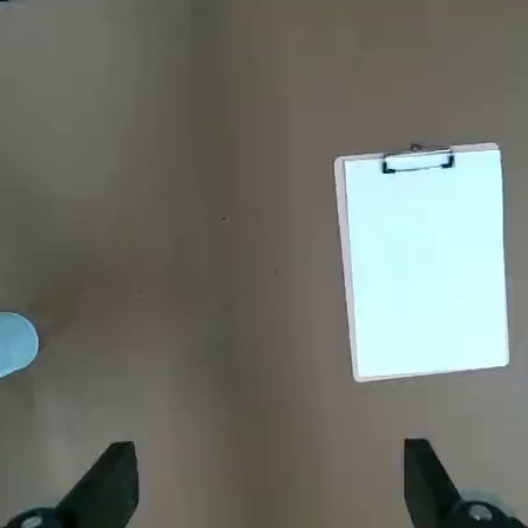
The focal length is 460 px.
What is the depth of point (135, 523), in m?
0.649
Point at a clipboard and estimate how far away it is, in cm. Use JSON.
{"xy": [426, 262], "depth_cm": 61.4}
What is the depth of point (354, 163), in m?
0.598
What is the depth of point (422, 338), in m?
0.627
